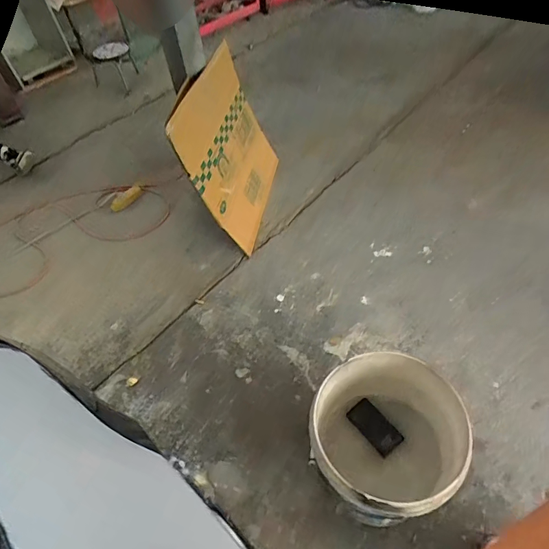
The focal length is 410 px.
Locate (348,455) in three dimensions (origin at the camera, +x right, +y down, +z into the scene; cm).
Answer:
(17.2, 42.1, 96.1)

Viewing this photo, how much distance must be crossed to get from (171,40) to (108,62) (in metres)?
1.125

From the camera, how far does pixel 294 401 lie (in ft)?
3.954

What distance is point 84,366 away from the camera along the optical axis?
4.284 ft

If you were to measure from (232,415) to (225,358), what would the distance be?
194mm

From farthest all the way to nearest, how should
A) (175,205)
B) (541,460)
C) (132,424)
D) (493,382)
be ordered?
(175,205)
(493,382)
(541,460)
(132,424)

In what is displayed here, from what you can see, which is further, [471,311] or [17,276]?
[17,276]

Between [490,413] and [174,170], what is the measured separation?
1412mm

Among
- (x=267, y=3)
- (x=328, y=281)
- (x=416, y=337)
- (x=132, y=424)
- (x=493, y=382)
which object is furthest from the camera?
(x=267, y=3)

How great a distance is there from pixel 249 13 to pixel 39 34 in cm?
114.9

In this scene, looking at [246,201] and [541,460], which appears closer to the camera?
[541,460]

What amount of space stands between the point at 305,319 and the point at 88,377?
71.3 centimetres

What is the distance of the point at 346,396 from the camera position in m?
1.063

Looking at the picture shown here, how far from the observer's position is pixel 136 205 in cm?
169.6

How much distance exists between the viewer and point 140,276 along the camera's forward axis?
1.645m

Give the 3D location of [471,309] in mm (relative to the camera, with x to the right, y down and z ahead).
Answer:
(650, 116, 1360)

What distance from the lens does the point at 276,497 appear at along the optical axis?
1.060 m

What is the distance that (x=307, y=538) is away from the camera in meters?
1.007

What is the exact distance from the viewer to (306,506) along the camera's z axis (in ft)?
3.439

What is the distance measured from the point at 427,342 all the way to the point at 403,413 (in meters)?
0.370

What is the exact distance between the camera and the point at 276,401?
1.208 metres

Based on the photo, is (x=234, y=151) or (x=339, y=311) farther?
(x=234, y=151)

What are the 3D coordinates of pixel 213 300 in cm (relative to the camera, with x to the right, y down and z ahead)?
(-21.7, 9.1, 145.7)
